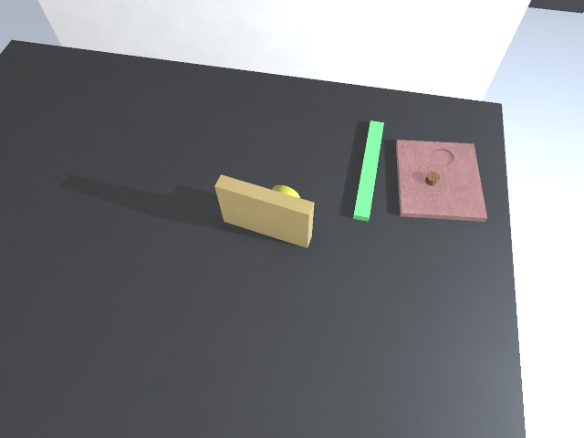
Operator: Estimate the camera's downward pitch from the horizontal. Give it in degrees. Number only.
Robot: 59
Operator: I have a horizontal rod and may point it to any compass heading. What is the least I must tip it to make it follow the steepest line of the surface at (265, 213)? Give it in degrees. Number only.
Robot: 90
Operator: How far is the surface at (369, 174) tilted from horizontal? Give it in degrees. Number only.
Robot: 0
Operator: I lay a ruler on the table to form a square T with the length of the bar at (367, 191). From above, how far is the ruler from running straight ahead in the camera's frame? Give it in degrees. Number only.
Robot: 78
